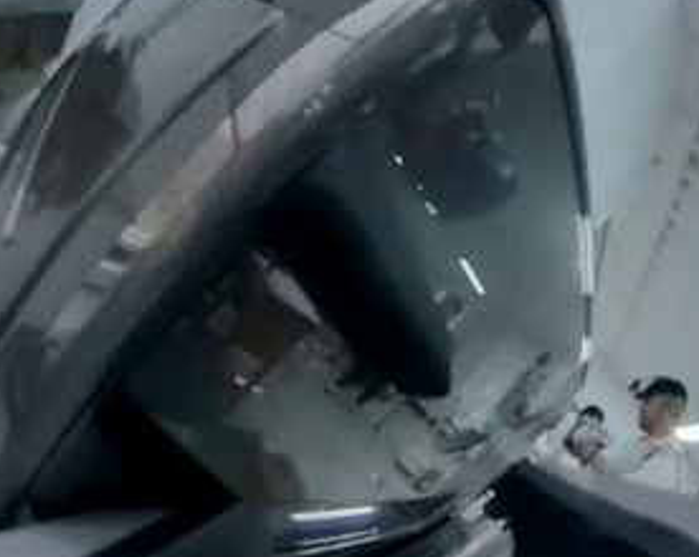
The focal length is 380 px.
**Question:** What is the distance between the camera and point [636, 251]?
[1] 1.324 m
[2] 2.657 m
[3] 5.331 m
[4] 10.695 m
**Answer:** [2] 2.657 m

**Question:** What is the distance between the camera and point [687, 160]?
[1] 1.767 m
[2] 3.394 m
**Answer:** [1] 1.767 m

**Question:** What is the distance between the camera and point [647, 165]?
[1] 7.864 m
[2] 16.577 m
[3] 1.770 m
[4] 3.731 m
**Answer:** [3] 1.770 m

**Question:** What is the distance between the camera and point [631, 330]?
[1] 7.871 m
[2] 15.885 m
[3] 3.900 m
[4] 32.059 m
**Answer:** [3] 3.900 m

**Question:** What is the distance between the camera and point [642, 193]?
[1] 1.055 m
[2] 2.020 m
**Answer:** [2] 2.020 m

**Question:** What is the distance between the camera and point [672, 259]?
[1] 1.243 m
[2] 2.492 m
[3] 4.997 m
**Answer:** [2] 2.492 m

